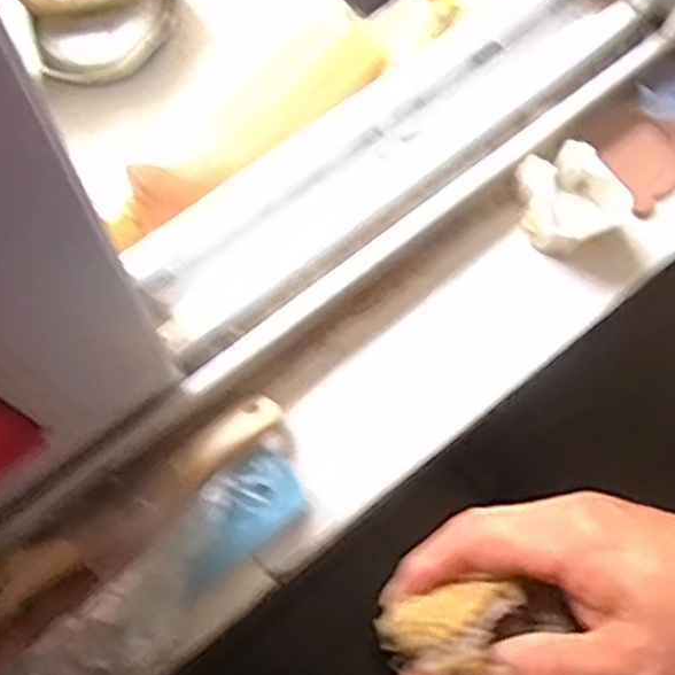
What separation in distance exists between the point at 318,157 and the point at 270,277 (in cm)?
7.3

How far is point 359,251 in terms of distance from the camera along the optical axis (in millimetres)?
471

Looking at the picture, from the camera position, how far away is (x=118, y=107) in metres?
1.618

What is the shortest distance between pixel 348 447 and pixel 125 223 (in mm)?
178

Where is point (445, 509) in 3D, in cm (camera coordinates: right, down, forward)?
(15.4, 24.2, 124.3)

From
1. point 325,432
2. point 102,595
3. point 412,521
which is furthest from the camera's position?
point 412,521

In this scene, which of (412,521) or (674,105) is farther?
(412,521)

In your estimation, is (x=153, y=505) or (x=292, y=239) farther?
(x=292, y=239)

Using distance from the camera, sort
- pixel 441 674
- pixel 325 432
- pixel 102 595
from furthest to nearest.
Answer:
pixel 325 432
pixel 102 595
pixel 441 674

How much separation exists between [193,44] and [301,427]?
138.0 cm

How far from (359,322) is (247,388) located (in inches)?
2.86

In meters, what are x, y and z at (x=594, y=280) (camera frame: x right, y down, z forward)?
(0.143, -0.032, 0.484)

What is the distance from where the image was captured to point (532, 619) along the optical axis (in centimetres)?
36.0

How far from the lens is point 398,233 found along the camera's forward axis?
47.7cm

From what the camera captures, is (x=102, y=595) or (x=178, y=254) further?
(x=178, y=254)

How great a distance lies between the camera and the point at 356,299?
1.536 ft

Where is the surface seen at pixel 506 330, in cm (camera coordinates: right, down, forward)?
(9.5, -0.4, 48.6)

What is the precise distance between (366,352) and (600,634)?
0.197m

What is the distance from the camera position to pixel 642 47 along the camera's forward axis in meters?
0.505

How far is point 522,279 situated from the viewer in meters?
0.486

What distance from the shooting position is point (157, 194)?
0.469 metres

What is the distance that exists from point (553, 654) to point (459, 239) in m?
0.233

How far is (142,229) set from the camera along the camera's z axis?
1.599ft
